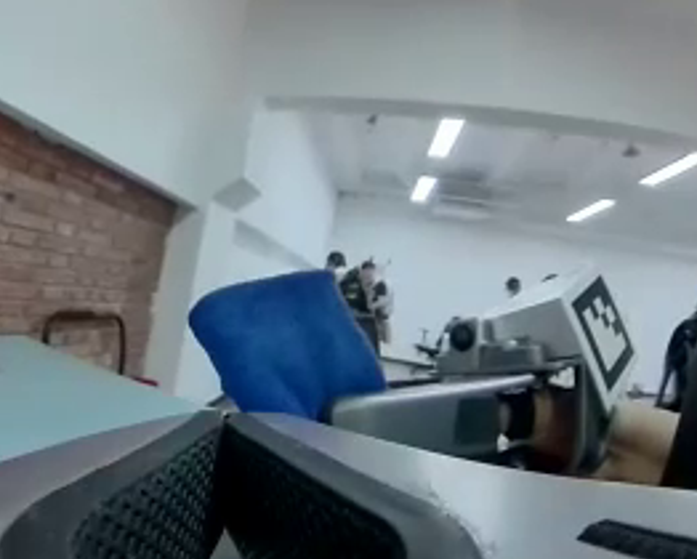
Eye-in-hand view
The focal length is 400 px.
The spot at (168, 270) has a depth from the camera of 1.99 m.
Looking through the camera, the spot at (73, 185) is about 1.18 m away.
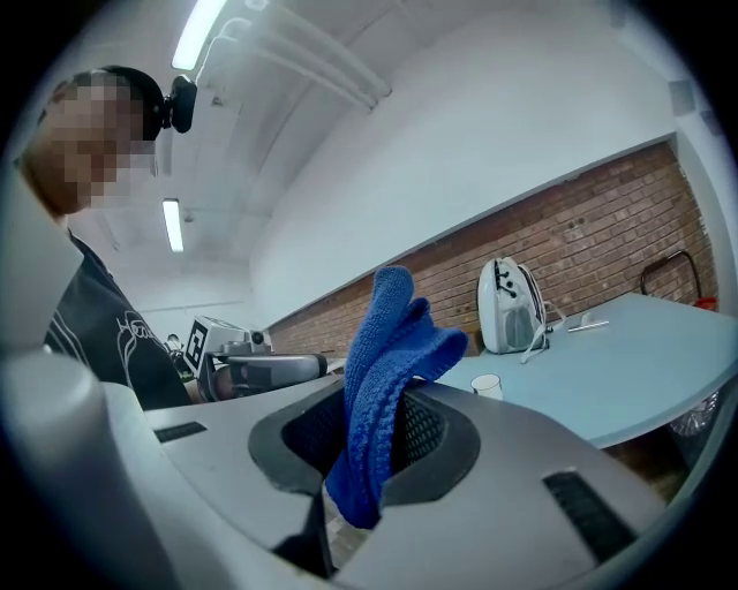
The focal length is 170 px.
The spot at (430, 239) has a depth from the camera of 0.99 m.
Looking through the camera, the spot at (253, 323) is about 3.19 m away.
